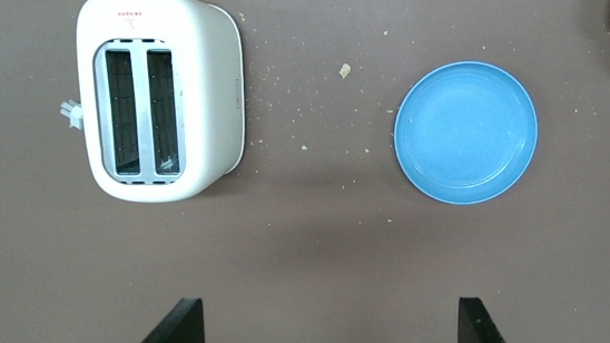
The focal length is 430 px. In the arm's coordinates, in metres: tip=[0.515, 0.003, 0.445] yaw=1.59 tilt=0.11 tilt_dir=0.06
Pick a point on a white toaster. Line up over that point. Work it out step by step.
White toaster: pixel (159, 52)
Spot straight below the gripper: (351, 125)
Gap right in the picture ≈ -0.196 m
Gap up in the picture ≈ 0.103 m
Picture right, in the arm's axes = (cos(yaw), sin(yaw)) = (cos(1.59), sin(1.59)) = (-0.019, 1.000)
Picture up, in the arm's axes = (-sin(yaw), cos(yaw)) = (-1.000, -0.019)
Move = gap right * picture right + gap up * picture up = -0.196 * (-0.019, 1.000) + 0.103 * (-1.000, -0.019) = (-0.099, -0.198) m
New position = tip + move = (0.515, 0.003) + (-0.099, -0.198) = (0.416, -0.195) m
Length of the move = sqrt((-0.099)^2 + (-0.198)^2) = 0.221 m
Lined up before the move (within 0.02 m)? 0.221 >= 0.02, so no
